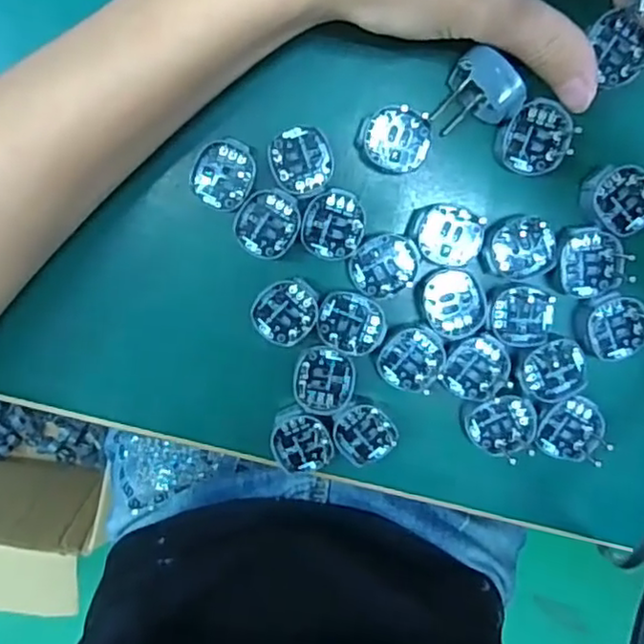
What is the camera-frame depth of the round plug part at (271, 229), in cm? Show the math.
Opposite edges: (268, 190), (268, 259)
True size across the view ~ 2.8 cm
Size in the image = 259 - 190 = 69 px
Focal length ~ 650 px
Depth = focal length * true size / size in the image = 650 * 2.8 / 69 = 26.4 cm
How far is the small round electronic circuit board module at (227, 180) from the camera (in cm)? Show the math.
Opposite edges: (225, 139), (225, 211)
True size across the view ~ 2.9 cm
Size in the image = 211 - 139 = 72 px
Depth = focal length * true size / size in the image = 650 * 2.9 / 72 = 26.2 cm
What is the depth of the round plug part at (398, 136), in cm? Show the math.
Opposite edges: (355, 140), (431, 140)
True size across the view ~ 3.0 cm
Size in the image = 431 - 355 = 76 px
Depth = focal length * true size / size in the image = 650 * 3.0 / 76 = 25.7 cm
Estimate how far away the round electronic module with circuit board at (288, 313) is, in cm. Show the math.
Opposite edges: (287, 279), (287, 348)
True size across the view ~ 2.9 cm
Size in the image = 348 - 279 = 69 px
Depth = focal length * true size / size in the image = 650 * 2.9 / 69 = 27.3 cm
